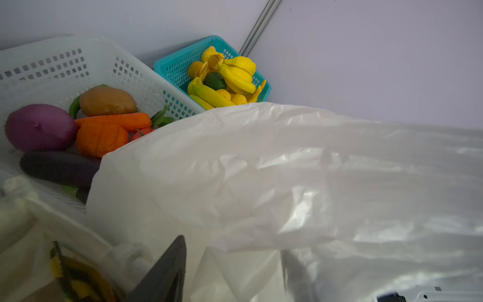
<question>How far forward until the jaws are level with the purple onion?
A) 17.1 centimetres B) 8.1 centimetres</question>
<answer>A) 17.1 centimetres</answer>
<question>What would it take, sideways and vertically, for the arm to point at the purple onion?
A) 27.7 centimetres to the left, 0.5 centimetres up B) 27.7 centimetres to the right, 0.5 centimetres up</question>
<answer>A) 27.7 centimetres to the left, 0.5 centimetres up</answer>
